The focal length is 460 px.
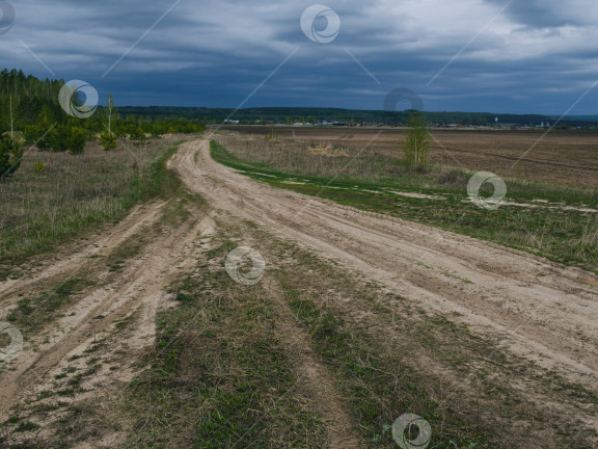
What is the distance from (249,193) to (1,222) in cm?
939

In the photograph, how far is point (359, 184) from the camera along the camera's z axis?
23935 mm

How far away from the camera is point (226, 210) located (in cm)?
1614

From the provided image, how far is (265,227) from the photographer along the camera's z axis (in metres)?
13.4

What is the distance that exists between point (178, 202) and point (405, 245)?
10.0 metres

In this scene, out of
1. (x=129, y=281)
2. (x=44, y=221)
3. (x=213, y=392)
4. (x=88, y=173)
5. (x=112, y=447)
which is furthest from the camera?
(x=88, y=173)

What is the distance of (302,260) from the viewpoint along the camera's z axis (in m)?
10.0

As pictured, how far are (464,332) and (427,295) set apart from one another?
147cm

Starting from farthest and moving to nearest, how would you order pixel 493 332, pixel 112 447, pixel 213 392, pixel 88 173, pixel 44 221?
pixel 88 173, pixel 44 221, pixel 493 332, pixel 213 392, pixel 112 447

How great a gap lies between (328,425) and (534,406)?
2.13 meters

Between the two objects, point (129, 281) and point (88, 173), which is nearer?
point (129, 281)

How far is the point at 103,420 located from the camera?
4545 mm

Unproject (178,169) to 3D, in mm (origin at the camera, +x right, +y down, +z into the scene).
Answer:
(-7964, -3620, 30232)

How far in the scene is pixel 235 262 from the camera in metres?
9.88

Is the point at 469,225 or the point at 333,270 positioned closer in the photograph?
the point at 333,270

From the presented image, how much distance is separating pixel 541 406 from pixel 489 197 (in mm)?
16284

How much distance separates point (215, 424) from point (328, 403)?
1147mm

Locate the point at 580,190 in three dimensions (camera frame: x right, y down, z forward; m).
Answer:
(14.37, -1.73, 23.17)

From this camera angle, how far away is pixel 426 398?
4864mm

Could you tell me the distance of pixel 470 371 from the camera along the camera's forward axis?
5.39 m

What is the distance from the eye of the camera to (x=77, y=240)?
39.1 ft

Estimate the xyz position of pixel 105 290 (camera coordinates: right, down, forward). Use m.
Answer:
(-3.44, 1.16, 8.27)

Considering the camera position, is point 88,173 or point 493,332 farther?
point 88,173
